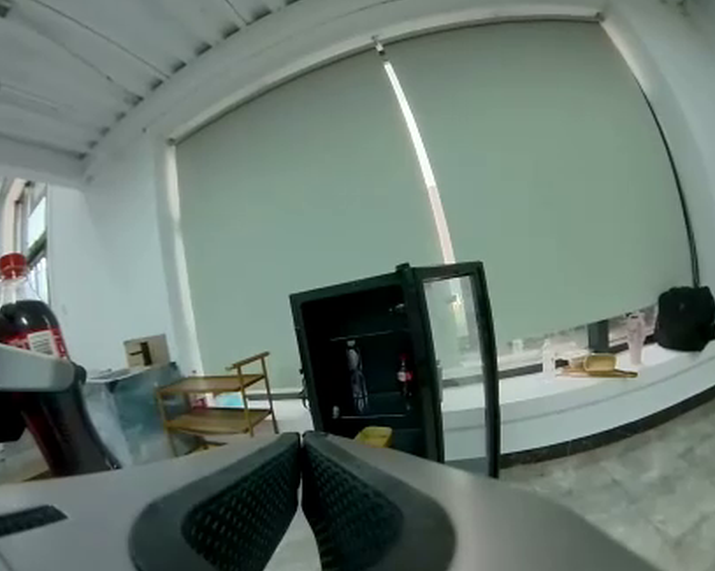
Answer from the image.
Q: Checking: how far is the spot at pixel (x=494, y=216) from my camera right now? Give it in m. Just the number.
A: 1.42
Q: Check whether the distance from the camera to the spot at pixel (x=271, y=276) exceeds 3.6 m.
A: Nope
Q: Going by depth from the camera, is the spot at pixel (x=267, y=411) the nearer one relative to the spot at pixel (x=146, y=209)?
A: Yep
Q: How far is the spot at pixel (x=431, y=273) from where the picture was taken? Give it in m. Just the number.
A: 0.72
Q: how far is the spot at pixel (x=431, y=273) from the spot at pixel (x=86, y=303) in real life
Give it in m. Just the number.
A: 3.11
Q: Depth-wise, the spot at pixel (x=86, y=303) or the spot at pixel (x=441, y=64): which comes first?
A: spot at pixel (x=441, y=64)
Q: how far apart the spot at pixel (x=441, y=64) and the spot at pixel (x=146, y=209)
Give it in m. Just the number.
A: 2.37
